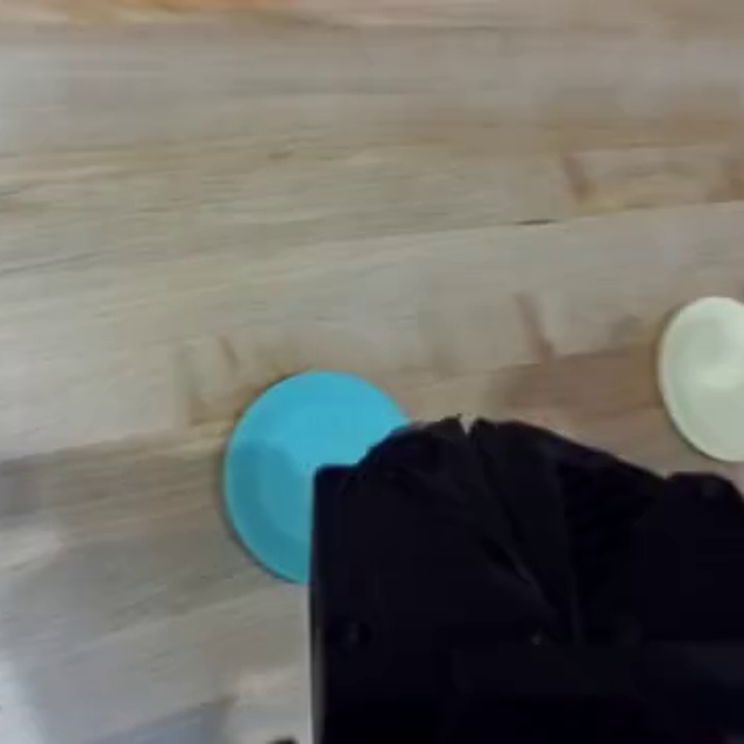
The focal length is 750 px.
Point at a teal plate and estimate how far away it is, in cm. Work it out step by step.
Position in the image: (321, 416)
Opposite edges: (244, 544), (350, 376)
Span in pixels = √((350 − 244)² + (544 − 376)²) = 199 px
Physical span ≈ 10.9 cm
Depth = focal length × physical span ÷ span in pixels = 750 × 10.9 ÷ 199 = 41.1 cm
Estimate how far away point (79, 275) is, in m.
0.390
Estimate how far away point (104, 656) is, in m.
0.362
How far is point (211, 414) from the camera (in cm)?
40.0
